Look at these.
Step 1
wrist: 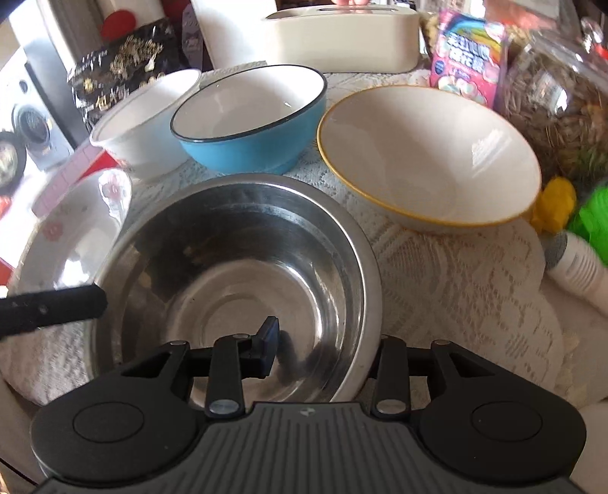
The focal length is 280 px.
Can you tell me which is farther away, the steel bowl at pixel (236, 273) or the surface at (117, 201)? the surface at (117, 201)
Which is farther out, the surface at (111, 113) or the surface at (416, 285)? the surface at (111, 113)
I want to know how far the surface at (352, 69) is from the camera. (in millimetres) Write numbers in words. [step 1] three hundred fifty-three millimetres
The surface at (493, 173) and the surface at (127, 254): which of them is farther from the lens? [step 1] the surface at (493, 173)
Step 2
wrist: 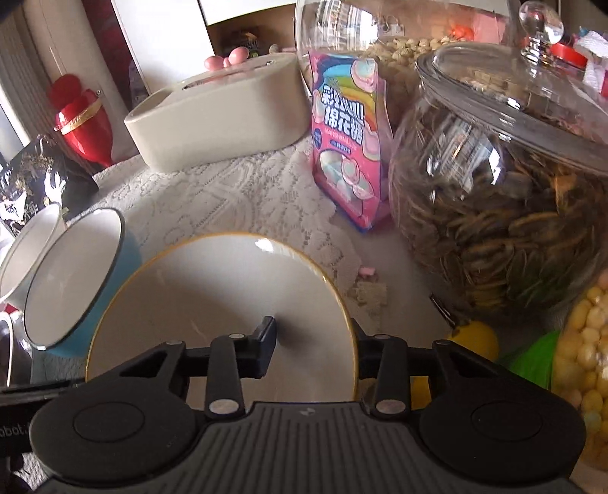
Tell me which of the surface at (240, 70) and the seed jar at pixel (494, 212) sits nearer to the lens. the seed jar at pixel (494, 212)
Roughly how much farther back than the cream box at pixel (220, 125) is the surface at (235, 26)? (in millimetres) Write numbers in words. eight hundred seventy-seven millimetres
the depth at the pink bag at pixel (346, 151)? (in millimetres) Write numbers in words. two hundred thirty-two millimetres
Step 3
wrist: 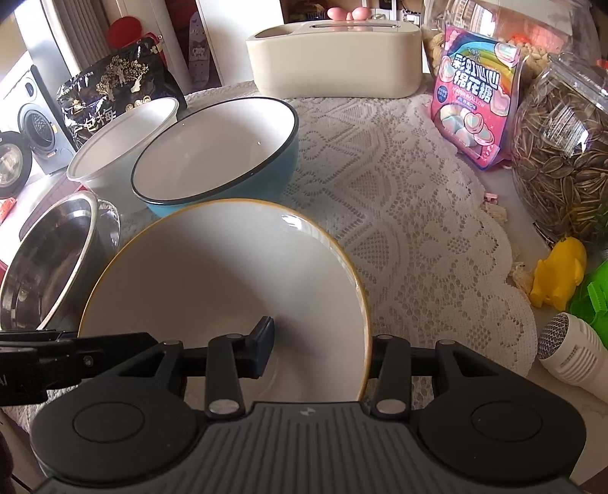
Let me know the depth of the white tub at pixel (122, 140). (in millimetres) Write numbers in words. two hundred eighty-one millimetres
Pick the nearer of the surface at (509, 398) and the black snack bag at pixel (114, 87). the surface at (509, 398)
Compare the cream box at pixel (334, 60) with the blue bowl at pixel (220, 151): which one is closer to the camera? the blue bowl
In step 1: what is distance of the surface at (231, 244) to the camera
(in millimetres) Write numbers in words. one hundred seventy-four millimetres
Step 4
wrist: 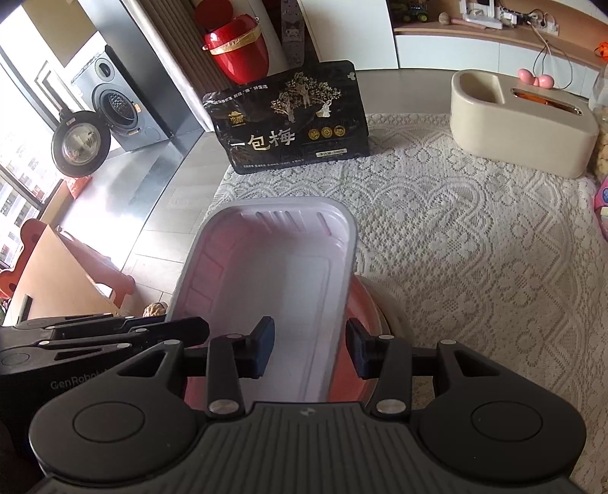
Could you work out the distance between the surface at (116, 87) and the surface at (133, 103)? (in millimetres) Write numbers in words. one hundred eighty millimetres
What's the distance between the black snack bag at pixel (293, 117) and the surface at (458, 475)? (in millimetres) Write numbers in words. four hundred twenty-one millimetres
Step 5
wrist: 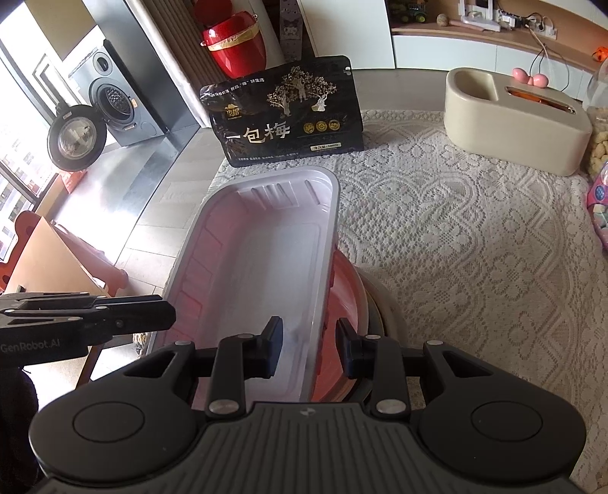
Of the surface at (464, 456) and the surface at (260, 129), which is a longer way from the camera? the surface at (260, 129)
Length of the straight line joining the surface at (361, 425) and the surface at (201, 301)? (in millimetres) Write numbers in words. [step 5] one hundred fifty-five millimetres
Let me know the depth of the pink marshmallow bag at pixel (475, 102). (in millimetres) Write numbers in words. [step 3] two hundred twenty-five millimetres
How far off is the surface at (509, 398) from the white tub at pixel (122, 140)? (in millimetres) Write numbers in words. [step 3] four hundred eight millimetres
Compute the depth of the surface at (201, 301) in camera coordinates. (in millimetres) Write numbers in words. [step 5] one hundred eighty-two millimetres
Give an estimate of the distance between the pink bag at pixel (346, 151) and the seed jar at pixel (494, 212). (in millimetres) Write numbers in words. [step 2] one hundred fifty-five millimetres
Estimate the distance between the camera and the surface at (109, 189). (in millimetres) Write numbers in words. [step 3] two hundred eighteen millimetres
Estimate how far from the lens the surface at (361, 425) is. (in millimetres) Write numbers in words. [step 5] fifty-one millimetres
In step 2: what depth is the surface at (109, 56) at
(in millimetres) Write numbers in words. one thousand sixty-four millimetres
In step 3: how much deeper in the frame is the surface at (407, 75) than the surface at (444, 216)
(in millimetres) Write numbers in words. eighty-seven millimetres
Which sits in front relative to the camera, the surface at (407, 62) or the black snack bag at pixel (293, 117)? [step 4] the black snack bag at pixel (293, 117)
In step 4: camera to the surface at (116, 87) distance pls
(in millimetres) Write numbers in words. one thousand two hundred forty-eight millimetres
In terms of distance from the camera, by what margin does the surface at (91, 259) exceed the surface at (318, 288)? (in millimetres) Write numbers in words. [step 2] ninety-nine millimetres
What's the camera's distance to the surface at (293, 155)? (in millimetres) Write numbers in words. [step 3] one hundred eighty-three millimetres
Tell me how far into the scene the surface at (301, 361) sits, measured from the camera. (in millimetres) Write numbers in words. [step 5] one hundred forty-two millimetres
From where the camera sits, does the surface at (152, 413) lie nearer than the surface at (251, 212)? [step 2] yes
